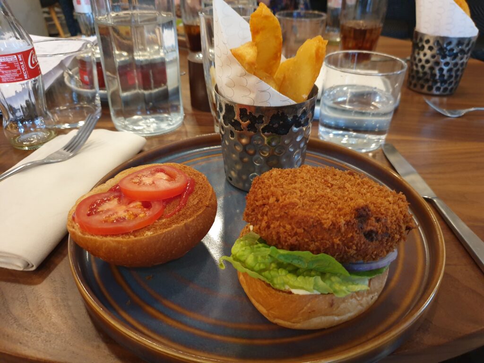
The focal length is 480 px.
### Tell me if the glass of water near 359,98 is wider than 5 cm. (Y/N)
Y

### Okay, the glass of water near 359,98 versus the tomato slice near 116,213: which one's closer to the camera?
the tomato slice

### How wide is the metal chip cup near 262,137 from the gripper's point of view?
8.3 cm

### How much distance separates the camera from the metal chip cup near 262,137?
39.8 cm

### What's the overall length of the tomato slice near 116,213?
6.3 cm

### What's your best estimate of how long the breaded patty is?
10.9 cm

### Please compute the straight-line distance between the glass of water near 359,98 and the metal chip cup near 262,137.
15.4 cm

